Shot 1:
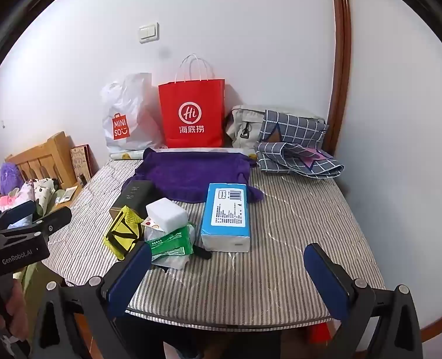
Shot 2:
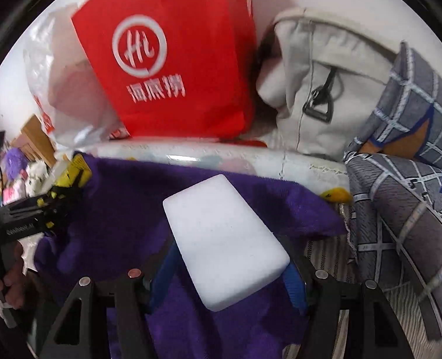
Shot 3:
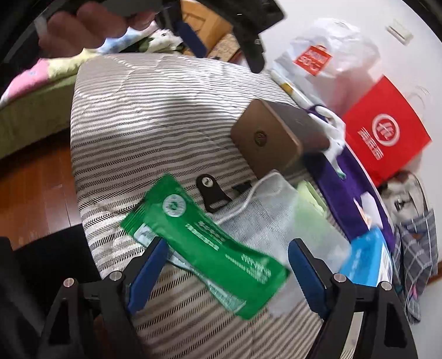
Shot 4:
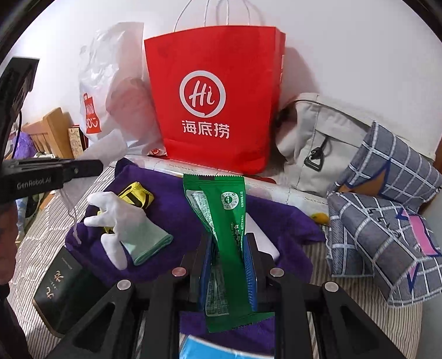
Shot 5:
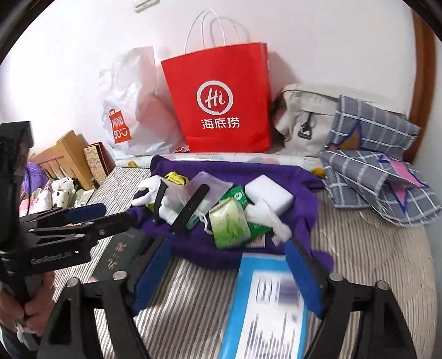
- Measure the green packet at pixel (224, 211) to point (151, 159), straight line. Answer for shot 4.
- ~11 inches
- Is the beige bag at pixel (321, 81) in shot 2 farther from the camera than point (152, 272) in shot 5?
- yes
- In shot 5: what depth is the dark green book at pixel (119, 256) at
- ~9 inches
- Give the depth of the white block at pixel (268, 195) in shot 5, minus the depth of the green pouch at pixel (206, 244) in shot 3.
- 7 inches
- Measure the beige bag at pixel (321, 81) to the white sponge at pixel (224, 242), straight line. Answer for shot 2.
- ~7 inches
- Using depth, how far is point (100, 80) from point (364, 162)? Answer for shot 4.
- ~20 inches
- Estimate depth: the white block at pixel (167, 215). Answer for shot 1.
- ~12 inches
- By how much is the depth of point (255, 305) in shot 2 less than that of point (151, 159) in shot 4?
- 9 inches
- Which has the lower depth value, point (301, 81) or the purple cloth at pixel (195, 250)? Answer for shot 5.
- the purple cloth at pixel (195, 250)
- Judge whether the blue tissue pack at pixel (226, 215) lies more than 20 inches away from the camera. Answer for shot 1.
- no
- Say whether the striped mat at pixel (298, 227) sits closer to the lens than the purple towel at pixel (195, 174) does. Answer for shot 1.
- yes
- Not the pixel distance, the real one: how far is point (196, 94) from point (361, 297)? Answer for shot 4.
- ~17 inches
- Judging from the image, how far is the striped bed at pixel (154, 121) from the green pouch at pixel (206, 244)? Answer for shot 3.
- ~6 inches
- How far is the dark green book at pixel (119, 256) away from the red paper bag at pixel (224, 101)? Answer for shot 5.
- ~14 inches
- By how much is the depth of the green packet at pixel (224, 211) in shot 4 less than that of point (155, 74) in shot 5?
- 11 inches
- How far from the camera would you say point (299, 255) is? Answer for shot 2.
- ~3 inches
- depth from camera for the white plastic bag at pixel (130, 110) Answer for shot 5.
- ~15 inches
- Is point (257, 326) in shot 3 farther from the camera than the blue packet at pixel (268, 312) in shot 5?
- no
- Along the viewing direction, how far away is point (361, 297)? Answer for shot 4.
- ~6 inches
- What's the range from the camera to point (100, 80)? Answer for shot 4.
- ~11 inches
